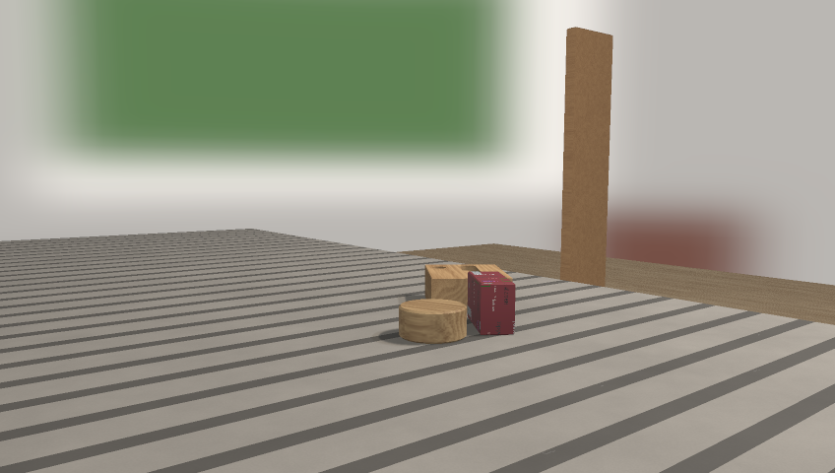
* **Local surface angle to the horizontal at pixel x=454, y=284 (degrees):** 89
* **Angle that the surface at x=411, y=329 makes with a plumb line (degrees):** 0
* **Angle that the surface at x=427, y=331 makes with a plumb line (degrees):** 0
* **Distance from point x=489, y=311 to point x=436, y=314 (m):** 0.044
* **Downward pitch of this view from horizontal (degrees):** 5
